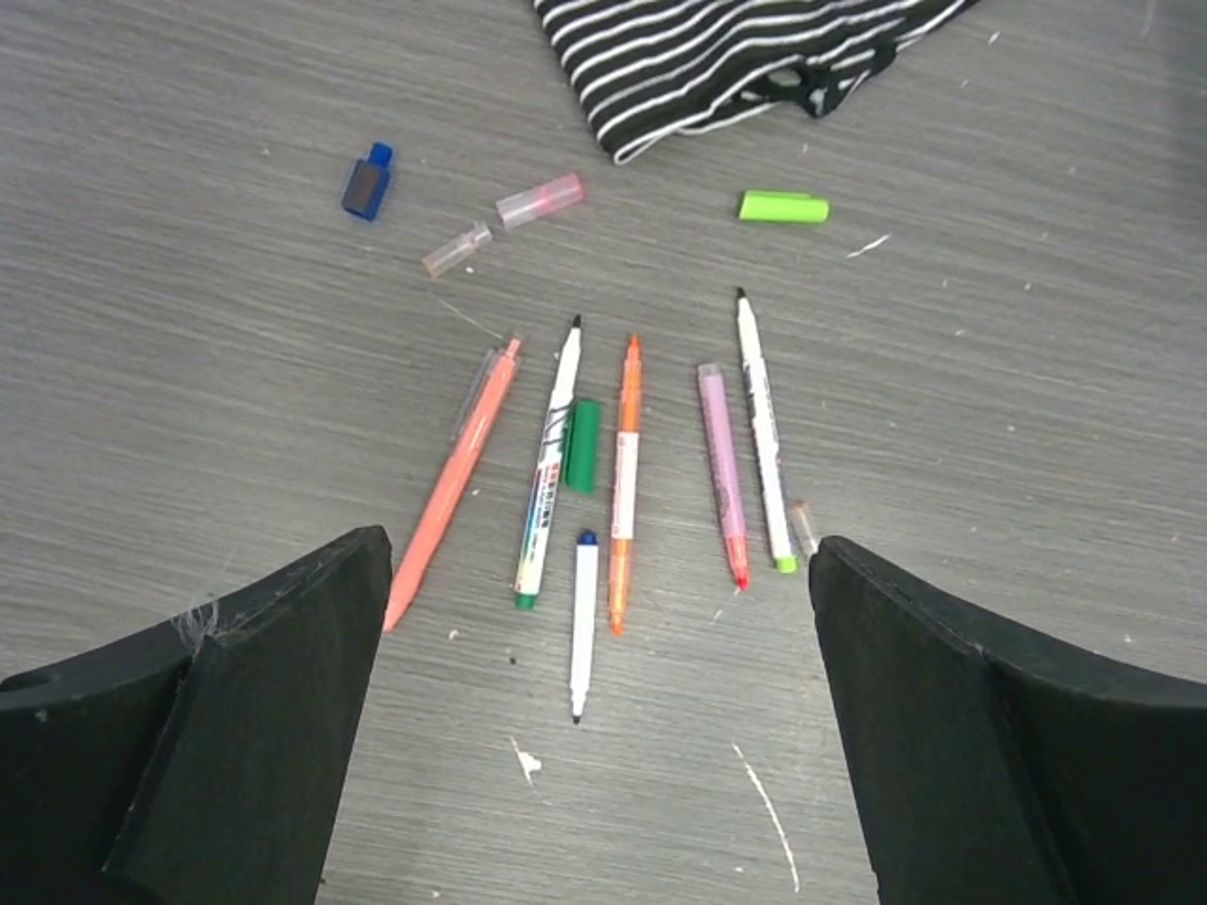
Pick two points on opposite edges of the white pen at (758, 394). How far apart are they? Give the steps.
Physical size ≈ 13.3 cm
Edges: (742, 288), (786, 571)
Apparent size = √((786 - 742)² + (571 - 288)²) = 286 px
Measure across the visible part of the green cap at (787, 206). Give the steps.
Physical size ≈ 4.2 cm
Edges: (740, 206), (828, 206)
Apparent size = 828 - 740 = 88 px
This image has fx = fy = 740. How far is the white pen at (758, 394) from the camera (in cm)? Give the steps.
Distance = focal length · physical size / apparent size = 740 · 13.3 / 286 = 34.4 cm
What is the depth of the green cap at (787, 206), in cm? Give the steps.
Distance = focal length · physical size / apparent size = 740 · 4.2 / 88 = 35.3 cm
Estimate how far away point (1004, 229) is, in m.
0.360
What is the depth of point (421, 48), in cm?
33.6
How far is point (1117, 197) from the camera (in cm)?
36.5
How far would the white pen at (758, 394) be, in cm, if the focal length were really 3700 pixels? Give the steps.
Distance = focal length · physical size / apparent size = 3700 · 13.3 / 286 = 172.1 cm
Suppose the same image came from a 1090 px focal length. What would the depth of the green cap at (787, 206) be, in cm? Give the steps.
Distance = focal length · physical size / apparent size = 1090 · 4.2 / 88 = 52.0 cm
